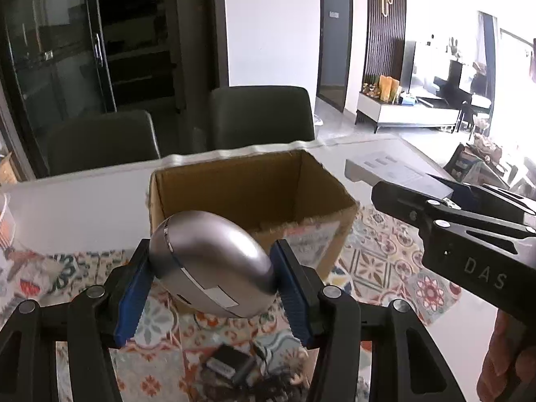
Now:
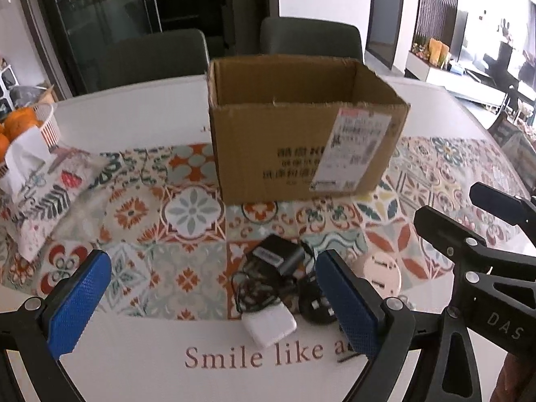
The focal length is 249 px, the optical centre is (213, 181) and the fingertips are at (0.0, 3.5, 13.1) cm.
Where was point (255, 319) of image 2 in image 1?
out of view
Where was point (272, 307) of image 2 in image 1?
out of view
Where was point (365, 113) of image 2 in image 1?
[311, 228]
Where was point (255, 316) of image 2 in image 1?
out of view
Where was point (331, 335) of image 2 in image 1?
out of view
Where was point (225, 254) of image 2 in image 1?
[182, 361]
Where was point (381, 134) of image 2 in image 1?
[329, 239]
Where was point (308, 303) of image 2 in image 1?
out of view
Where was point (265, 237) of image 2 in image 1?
[218, 345]
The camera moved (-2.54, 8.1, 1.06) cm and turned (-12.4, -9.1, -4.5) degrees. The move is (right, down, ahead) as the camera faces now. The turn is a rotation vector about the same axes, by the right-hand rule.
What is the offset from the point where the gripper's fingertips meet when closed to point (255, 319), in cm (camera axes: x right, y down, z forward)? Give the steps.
In image 1: out of view, so can't triangulate
Estimated depth ≈ 21.5 cm
Right of the camera ≈ 4.2 cm
Down from the camera ≈ 13.5 cm
From the fingertips = (right, down, depth) − fingertips = (4.2, 13.5, 21.5) − (0.0, 3.5, 13.1) = (4.2, 10.0, 8.4) cm
Between the fingers? no
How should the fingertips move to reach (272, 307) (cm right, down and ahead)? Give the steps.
In image 1: out of view, so can't triangulate
Estimated depth ≈ 22.0 cm
Right of the camera ≈ 5.9 cm
Down from the camera ≈ 12.5 cm
From the fingertips = (right, down, depth) − fingertips = (5.9, 12.5, 22.0) − (0.0, 3.5, 13.1) = (5.9, 9.0, 8.9) cm
Between the fingers? no
